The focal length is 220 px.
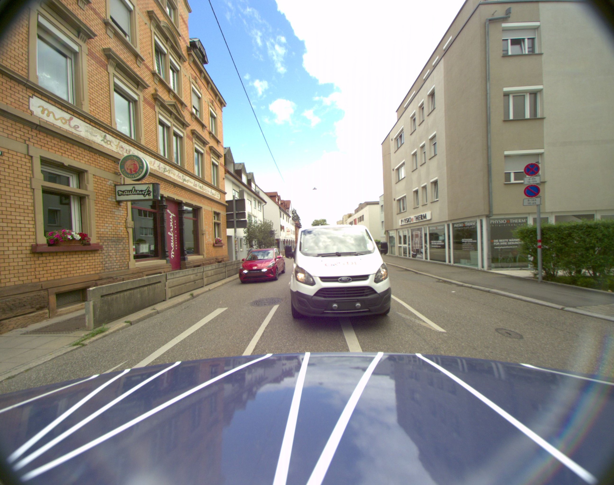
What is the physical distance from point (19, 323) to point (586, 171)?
19.1 metres

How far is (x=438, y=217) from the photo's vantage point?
13.1m

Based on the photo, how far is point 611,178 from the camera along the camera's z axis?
927cm

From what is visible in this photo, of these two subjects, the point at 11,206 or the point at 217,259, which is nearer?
the point at 11,206

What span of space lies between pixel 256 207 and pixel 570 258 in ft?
95.2

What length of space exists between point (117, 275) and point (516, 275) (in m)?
14.3

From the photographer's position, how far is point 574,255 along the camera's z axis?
5856 millimetres

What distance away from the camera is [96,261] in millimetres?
6014

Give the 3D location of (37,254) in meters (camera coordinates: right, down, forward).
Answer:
(-5.85, 0.21, 4.65)

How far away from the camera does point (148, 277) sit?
7771 millimetres

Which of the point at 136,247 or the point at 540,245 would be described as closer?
the point at 540,245

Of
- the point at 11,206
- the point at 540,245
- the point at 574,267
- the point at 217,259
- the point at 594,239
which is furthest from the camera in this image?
the point at 217,259

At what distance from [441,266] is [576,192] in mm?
6020

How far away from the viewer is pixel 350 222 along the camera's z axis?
6978cm

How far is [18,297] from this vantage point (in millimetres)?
4365

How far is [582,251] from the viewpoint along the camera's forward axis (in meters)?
5.68

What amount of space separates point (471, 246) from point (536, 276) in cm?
381

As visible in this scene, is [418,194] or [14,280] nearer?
[14,280]

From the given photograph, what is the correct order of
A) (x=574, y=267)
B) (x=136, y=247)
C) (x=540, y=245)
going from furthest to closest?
(x=136, y=247) → (x=540, y=245) → (x=574, y=267)

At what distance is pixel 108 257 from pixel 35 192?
224cm

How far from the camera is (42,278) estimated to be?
4.83 m

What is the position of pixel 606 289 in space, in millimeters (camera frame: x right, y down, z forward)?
(7838, 1171, 5672)

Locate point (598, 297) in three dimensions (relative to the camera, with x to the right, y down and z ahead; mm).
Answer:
(7284, 1323, 5415)
